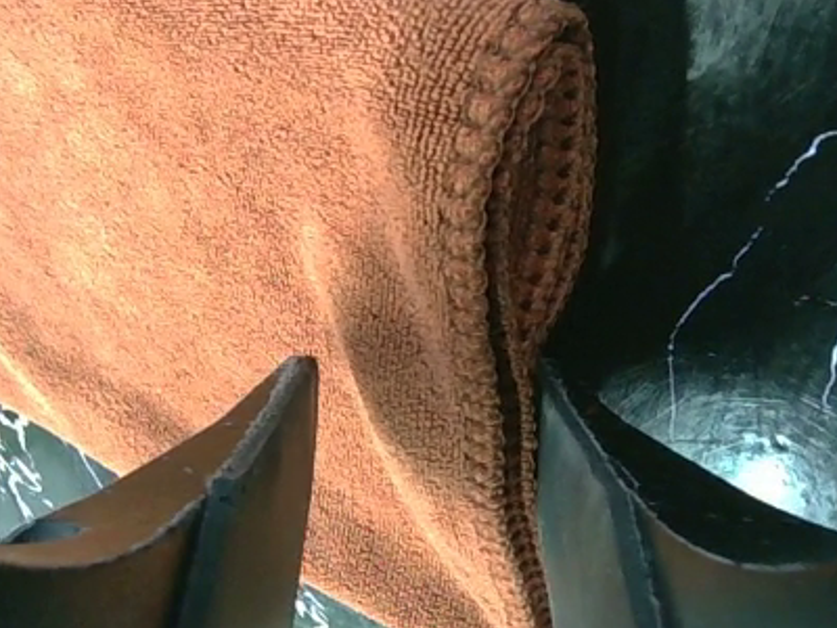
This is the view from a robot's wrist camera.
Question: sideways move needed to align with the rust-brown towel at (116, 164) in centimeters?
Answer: Left by 6.2 cm

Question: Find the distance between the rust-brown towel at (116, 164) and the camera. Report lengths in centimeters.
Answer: 16.7 cm

